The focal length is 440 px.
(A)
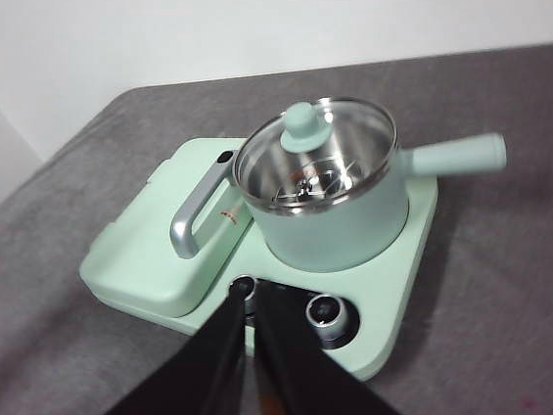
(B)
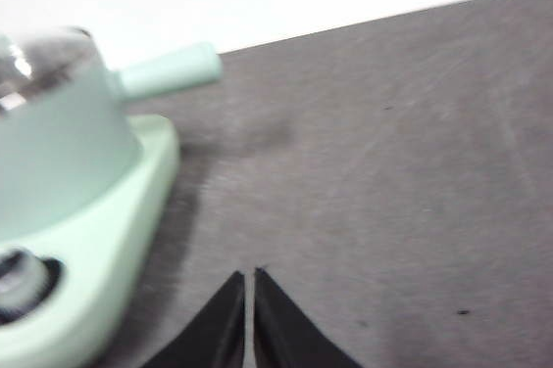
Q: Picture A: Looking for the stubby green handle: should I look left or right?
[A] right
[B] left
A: A
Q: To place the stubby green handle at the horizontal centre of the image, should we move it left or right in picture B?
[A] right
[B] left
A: A
